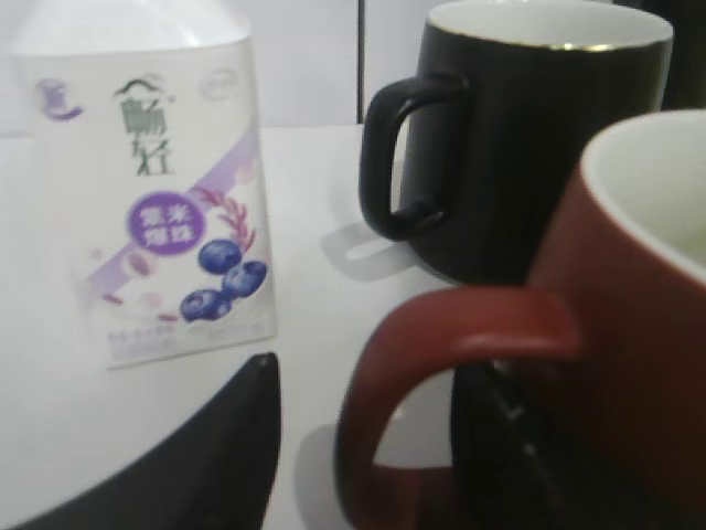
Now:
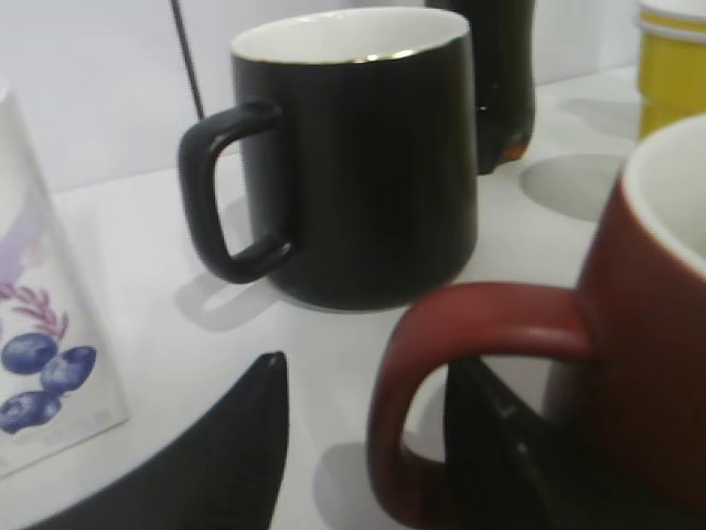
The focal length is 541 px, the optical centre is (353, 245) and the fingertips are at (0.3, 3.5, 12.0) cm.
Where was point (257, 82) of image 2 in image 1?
[451, 54]
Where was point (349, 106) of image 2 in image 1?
[532, 91]
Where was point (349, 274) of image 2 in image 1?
[489, 253]
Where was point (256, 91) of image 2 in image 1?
[447, 62]
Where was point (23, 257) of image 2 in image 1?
[237, 174]
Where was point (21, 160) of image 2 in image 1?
[252, 91]
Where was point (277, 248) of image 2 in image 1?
[431, 215]
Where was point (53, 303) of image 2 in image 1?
[248, 218]
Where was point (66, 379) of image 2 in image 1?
[241, 286]
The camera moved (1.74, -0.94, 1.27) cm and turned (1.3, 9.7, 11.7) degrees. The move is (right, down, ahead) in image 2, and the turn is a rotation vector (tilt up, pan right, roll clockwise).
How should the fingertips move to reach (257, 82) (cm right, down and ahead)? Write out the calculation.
Same point in image 1: (451, 54)
Lens distortion: small
Without the rotation = (451, 54) rotated by (-1.3, -9.7, -11.7) degrees = (320, 63)
Parallax in x = 320 - 257 = 63 px
Pixels from centre = 320 - 353 = -33 px
Depth = (focal length * move right - pixels from centre * move ahead) / parallax = (541 * 1.74 - (-33) * 1.27) / 63 = (941.34 - (-41.91)) / 63 = 983.25 / 63 = 15.6 cm
Right of the camera = (x - centre x) * depth / focal length = (257 - 353) * 15.6 / 541 = -2.8 cm
Down from the camera = (y - centre y) * depth / focal length = (82 - 245) * 15.6 / 541 = -4.7 cm
From the fingertips = (right, down, depth) - fingertips = (-2.8, -4.7, 15.6) - (0.3, 3.5, 12.0) = (-3.1, -8.2, 3.6) cm
Would closing now pinch that exact spot? no
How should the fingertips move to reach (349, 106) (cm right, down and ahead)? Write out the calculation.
Same point in image 1: (532, 91)
Lens distortion: small
Without the rotation = (532, 91) rotated by (-1.3, -9.7, -11.7) degrees = (403, 87)
Parallax in x = 403 - 349 = 54 px
Pixels from centre = 403 - 353 = 50 px
Depth = (focal length * move right - pixels from centre * move ahead) / parallax = (541 * 1.74 - 50 * 1.27) / 54 = (941.34 - 63.5) / 54 = 877.84 / 54 = 16.3 cm
Right of the camera = (x - centre x) * depth / focal length = (349 - 353) * 16.3 / 541 = -0.1 cm
Down from the camera = (y - centre y) * depth / focal length = (106 - 245) * 16.3 / 541 = -4.2 cm
From the fingertips = (right, down, depth) - fingertips = (-0.1, -4.2, 16.3) - (0.3, 3.5, 12.0) = (-0.4, -7.7, 4.3) cm
Would closing now pinch that exact spot? no
